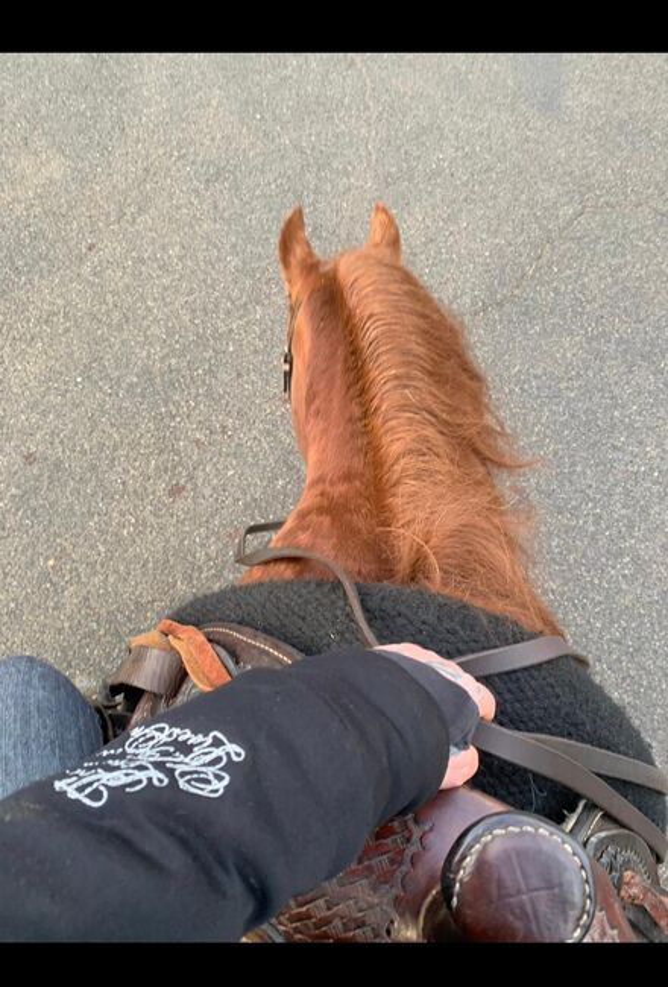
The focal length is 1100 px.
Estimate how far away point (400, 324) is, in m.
2.179
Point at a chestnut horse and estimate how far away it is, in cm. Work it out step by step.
Pixel: (397, 435)
Endpoints: (299, 210), (466, 602)
Size in pixels = sqrt((466 - 299)^2 + (602 - 210)^2) = 426 px
Actual size ≈ 85.0 cm
Depth = focal length * actual size / size in pixels = 1100 * 85.0 / 426 = 219.5 cm
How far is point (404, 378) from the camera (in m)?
2.158
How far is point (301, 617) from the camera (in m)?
1.941
